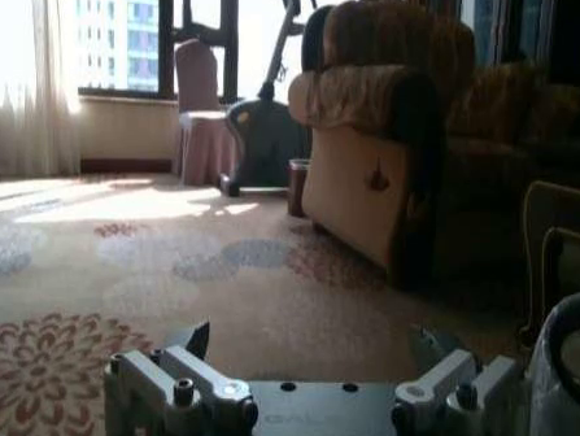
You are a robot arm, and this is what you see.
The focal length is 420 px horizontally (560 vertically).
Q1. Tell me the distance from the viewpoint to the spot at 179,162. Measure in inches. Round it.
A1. ~141 inches

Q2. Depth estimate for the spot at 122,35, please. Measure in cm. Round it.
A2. ~363 centimetres

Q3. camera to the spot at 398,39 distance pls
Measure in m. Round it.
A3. ~2.27 metres

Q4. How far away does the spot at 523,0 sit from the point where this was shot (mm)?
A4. ~3577 millimetres

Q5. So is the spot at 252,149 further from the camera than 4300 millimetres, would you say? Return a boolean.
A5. False

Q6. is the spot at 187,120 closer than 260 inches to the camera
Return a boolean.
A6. True

